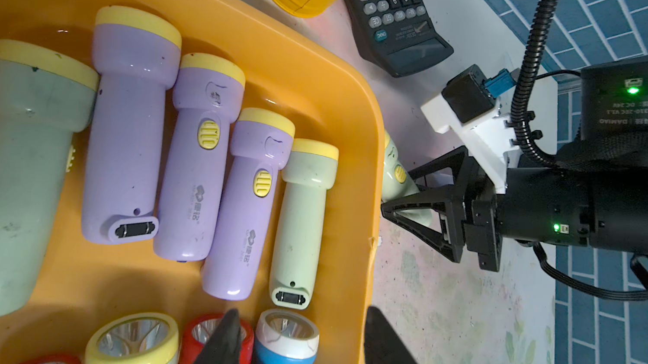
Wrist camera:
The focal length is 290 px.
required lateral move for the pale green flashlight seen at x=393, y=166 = right
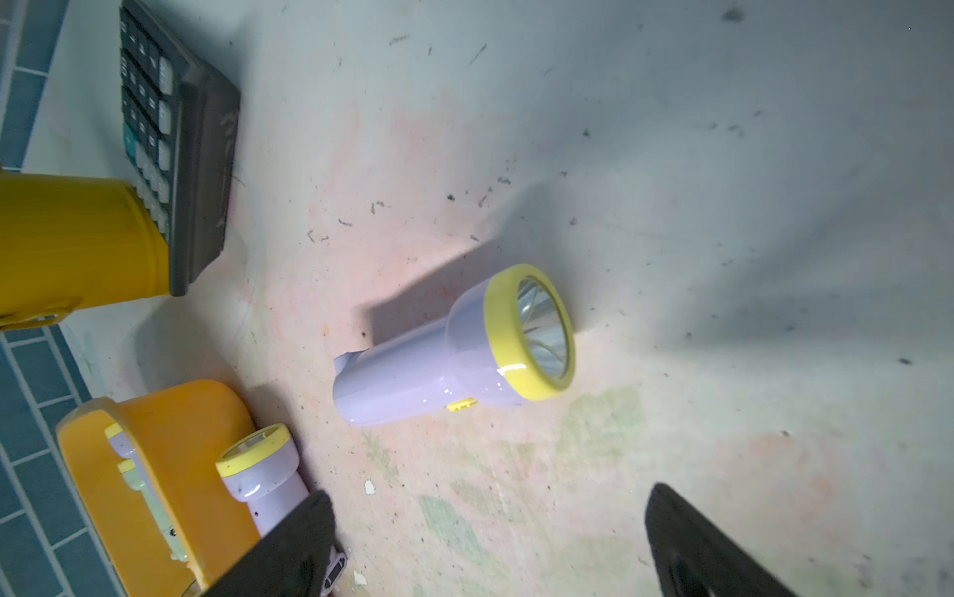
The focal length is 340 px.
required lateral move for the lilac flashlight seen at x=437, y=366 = left
